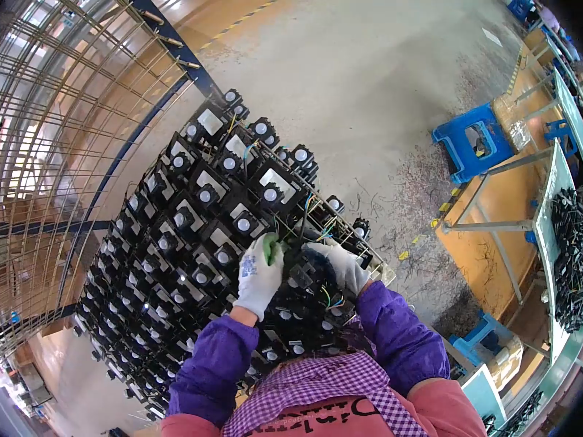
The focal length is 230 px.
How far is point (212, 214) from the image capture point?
1.587ft

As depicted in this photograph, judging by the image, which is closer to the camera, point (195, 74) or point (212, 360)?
point (212, 360)

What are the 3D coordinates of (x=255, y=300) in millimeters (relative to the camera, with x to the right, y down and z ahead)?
(-57, 130, 339)

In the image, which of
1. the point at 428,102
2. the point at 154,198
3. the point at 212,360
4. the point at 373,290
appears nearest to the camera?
the point at 212,360

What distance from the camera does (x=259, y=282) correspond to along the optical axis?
0.347m

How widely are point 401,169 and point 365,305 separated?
107.4cm

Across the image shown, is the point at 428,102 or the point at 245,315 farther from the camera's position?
the point at 428,102

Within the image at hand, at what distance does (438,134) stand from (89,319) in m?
2.018

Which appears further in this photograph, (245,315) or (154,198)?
(154,198)

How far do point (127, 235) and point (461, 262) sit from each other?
1.727 m

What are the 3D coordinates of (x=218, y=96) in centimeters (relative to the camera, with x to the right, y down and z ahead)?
(-18.4, -31.7, 49.7)

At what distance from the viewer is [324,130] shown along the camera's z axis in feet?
4.056

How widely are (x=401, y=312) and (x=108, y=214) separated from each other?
2111 mm

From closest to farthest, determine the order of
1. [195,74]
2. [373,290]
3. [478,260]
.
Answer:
[373,290], [195,74], [478,260]

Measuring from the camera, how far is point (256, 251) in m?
0.379

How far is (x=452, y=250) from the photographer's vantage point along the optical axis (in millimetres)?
1170

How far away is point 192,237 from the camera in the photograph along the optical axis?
49.2 cm

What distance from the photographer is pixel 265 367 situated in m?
0.452

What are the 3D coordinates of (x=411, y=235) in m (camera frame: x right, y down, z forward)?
(0.715, 0.098, 1.198)

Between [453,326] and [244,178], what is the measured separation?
5.477ft

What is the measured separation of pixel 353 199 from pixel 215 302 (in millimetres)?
953

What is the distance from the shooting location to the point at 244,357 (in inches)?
12.58

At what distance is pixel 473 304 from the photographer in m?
1.144
